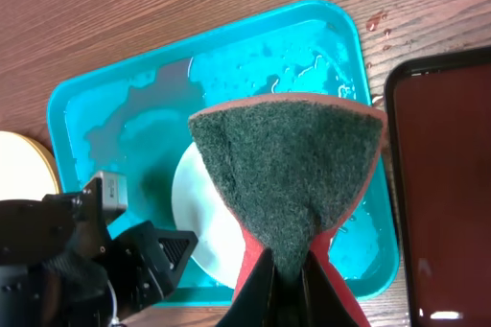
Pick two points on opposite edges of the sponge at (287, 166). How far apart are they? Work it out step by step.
Actual size: about 5.2 cm
Edges: (286, 94), (291, 284)
Size in pixels = sqrt((291 - 286)^2 + (284 - 94)^2) = 190 px
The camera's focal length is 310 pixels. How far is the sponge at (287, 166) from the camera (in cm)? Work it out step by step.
Depth = focal length * actual size / size in pixels = 310 * 5.2 / 190 = 8.5 cm
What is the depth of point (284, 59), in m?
0.325
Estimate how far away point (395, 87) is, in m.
0.294
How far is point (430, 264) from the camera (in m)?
0.300
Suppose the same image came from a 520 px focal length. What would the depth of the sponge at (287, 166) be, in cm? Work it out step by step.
Depth = focal length * actual size / size in pixels = 520 * 5.2 / 190 = 14.2 cm
